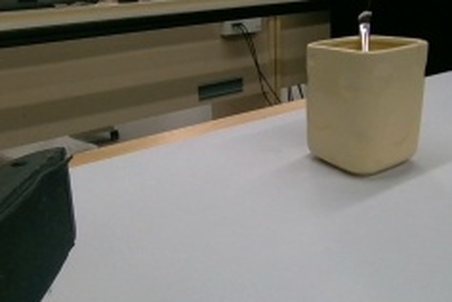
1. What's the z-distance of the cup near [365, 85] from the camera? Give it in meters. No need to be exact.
Around 0.33 m.
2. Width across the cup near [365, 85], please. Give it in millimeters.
roughly 95 mm
